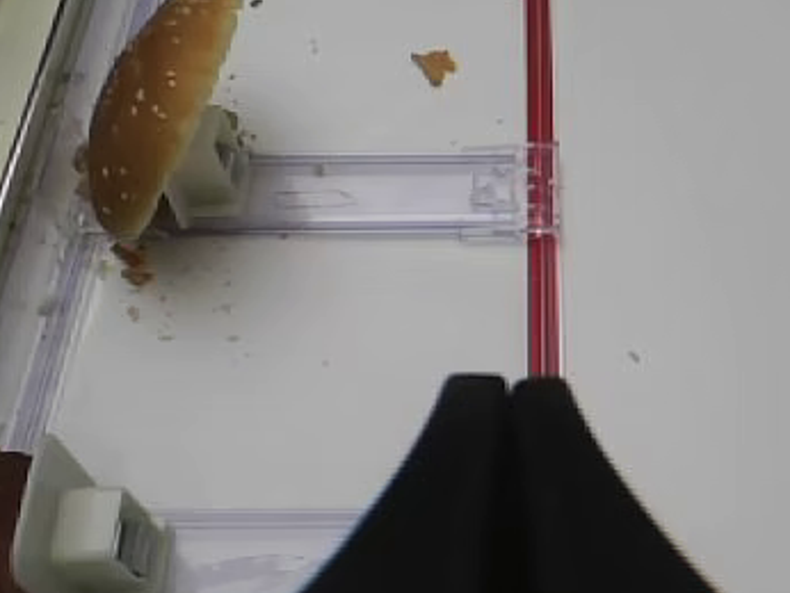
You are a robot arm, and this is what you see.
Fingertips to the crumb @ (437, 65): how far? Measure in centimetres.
33.6
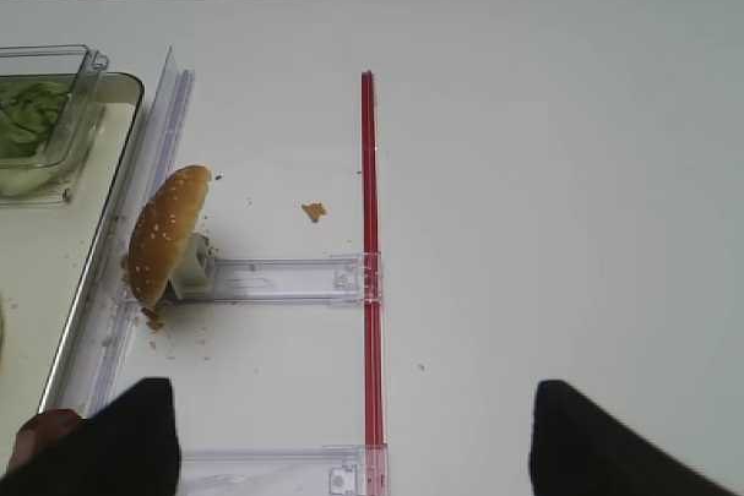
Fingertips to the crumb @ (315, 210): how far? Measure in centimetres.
33.7
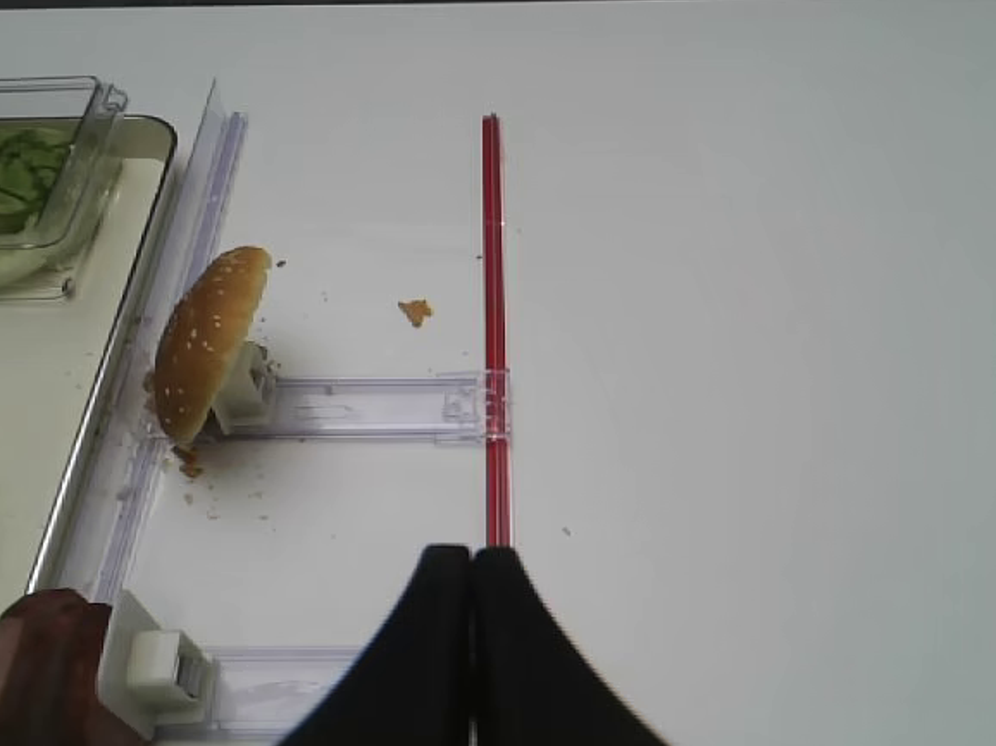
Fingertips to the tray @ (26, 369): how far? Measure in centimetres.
38.0
